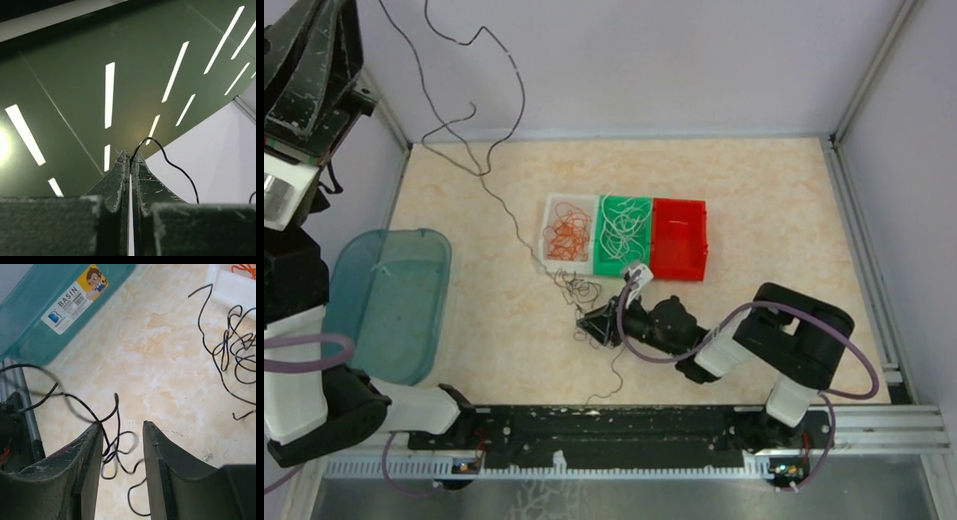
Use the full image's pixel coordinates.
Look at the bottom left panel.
**Question:** Distance, please: fingertips to the white sticker at (74,299). [m] Answer in a sentence.
**Answer:** It's 0.305 meters.

